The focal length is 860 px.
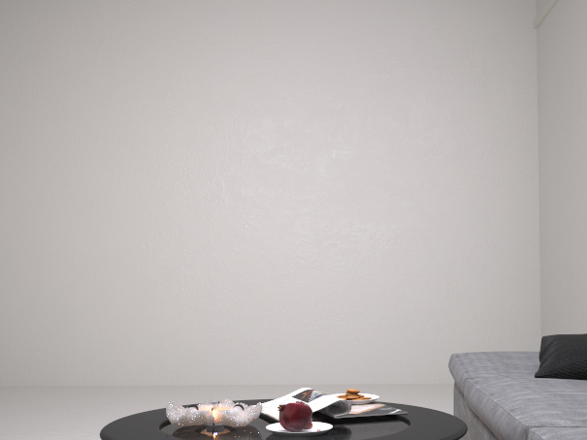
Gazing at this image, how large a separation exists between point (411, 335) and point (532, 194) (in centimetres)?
153

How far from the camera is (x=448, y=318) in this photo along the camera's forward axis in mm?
6944

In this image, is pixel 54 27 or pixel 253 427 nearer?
pixel 253 427

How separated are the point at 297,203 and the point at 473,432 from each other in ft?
13.6

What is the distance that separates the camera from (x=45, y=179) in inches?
284

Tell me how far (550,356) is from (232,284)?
4208 mm

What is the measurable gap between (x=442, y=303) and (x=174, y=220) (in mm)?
2309

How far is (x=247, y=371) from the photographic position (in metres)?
7.00

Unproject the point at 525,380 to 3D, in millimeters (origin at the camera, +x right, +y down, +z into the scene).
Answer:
(822, 569, 2992)

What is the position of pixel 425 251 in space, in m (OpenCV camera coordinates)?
(1.08, 0.26, 7.00)

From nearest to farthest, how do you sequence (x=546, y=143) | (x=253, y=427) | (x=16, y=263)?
(x=253, y=427) < (x=546, y=143) < (x=16, y=263)

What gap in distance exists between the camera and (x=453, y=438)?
1994 mm

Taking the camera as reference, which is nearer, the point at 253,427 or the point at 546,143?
the point at 253,427

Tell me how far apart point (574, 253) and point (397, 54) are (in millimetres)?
2299

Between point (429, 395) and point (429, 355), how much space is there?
80cm

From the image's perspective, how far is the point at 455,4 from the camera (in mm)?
7138

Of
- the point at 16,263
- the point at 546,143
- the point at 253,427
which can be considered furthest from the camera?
the point at 16,263

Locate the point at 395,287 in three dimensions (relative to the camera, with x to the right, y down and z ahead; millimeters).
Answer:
(835, 552, 6988)

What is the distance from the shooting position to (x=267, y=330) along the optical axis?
702cm

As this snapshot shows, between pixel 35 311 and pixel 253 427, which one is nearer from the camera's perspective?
pixel 253 427

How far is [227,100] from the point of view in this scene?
7.18 metres

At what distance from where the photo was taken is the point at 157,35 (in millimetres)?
7248

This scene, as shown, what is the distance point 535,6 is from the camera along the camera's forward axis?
7100mm
